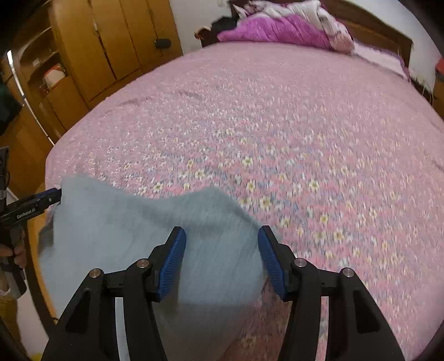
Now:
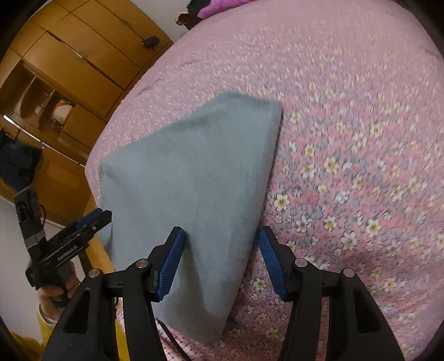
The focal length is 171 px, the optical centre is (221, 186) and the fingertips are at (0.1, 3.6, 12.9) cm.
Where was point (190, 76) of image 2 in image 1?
[183, 115]
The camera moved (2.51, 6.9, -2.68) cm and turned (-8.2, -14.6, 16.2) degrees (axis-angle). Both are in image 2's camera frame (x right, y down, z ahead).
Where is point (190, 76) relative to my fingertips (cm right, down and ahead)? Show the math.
In image 1: (183, 115)
Lens distortion: too large to triangulate
Estimated depth ≈ 24.8 cm
Right of the camera ≈ -5.4 cm
Down from the camera ≈ -18.9 cm
From the fingertips = (right, down, depth) − fingertips = (-5.4, -18.9, 24.8) − (0.1, 3.6, 12.9) = (-5.5, -22.5, 11.9) cm
Between the fingers? no
